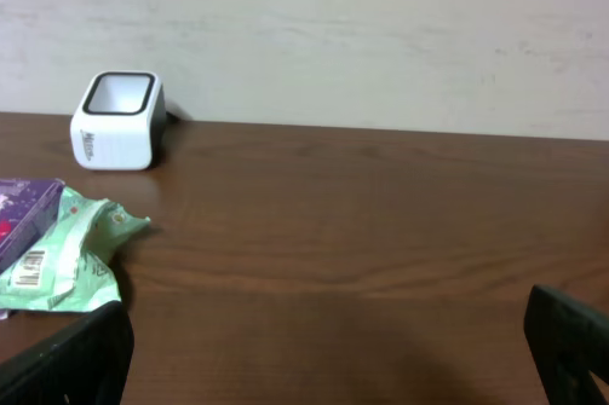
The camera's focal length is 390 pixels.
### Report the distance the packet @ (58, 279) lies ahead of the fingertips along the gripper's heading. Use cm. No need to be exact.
14 cm

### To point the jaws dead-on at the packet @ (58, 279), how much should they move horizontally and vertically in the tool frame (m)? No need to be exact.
0.18 m to the left and 0.10 m down

